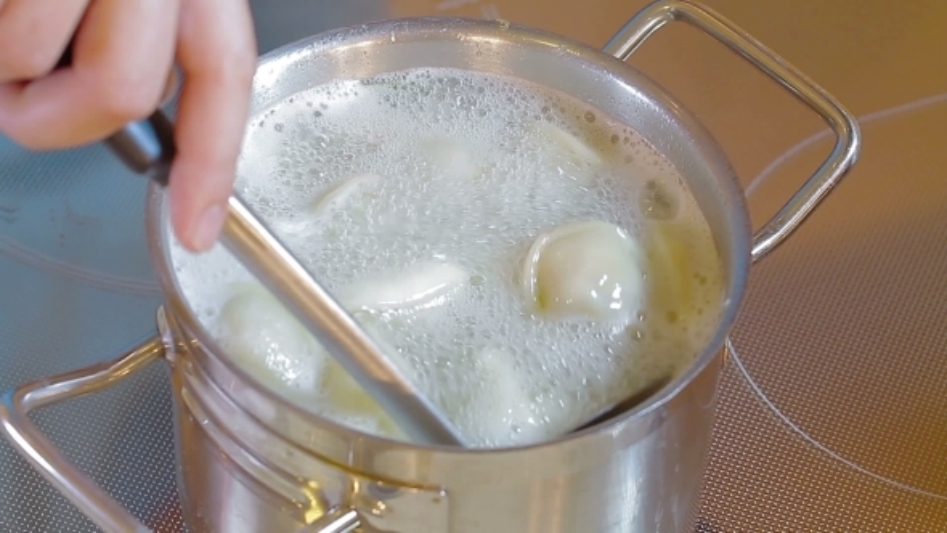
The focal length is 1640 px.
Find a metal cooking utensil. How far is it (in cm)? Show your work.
Position in the image: (292, 288)
Edges: (61, 60), (463, 445)
Span in pixels = √((463 - 61)² + (445 - 60)²) = 557 px
True span ≈ 16.1 cm
Depth = focal length · true span / span in pixels = 1640 · 16.1 / 557 = 47.4 cm
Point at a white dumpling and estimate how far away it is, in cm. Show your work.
Position in the image: (405, 288)
Edges: (339, 301), (467, 273)
Span in pixels = √((467 - 339)² + (301 - 273)²) = 131 px
True span ≈ 4.4 cm
Depth = focal length · true span / span in pixels = 1640 · 4.4 / 131 = 55.1 cm
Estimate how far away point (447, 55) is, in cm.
62.0
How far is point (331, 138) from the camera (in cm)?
61.3
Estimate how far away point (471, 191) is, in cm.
59.4
